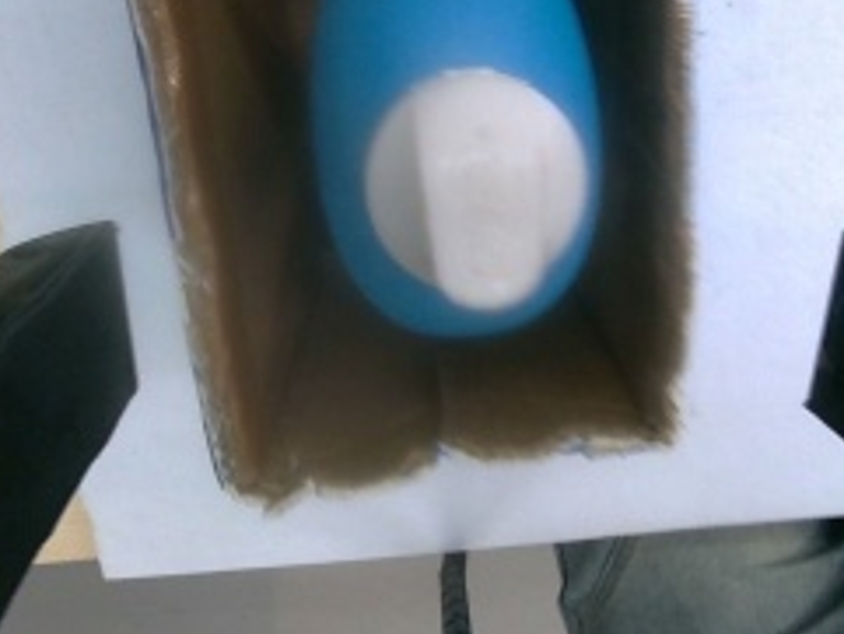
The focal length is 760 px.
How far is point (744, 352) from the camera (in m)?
0.322
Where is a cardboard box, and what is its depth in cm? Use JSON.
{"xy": [341, 397], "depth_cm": 19.0}
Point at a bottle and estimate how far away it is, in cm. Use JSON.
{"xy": [453, 22], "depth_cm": 13.7}
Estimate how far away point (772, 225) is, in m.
0.307
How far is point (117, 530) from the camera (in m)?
0.347
